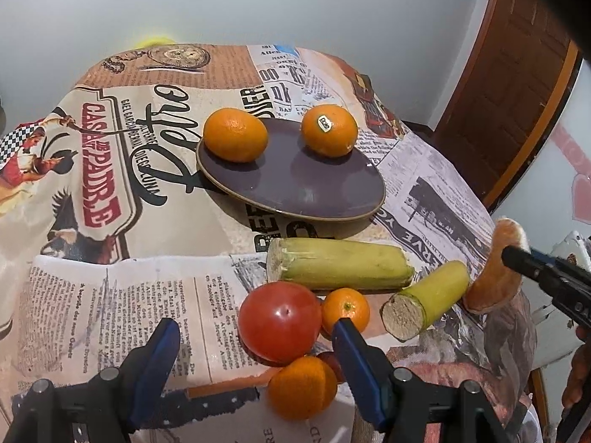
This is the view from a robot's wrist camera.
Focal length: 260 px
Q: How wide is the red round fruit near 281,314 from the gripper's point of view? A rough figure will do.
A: 5 cm
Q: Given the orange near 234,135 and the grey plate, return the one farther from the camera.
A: the grey plate
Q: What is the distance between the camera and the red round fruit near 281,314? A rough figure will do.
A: 13 cm
